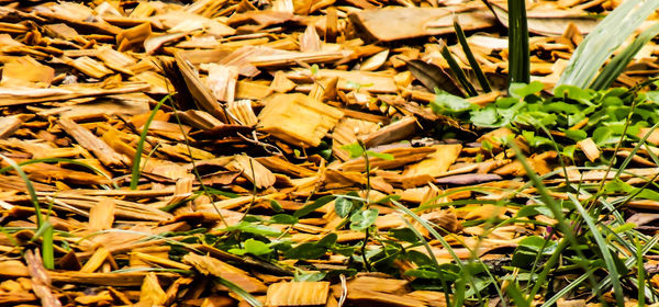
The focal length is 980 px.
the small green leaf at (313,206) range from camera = 20 inches
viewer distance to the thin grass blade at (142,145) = 22 inches
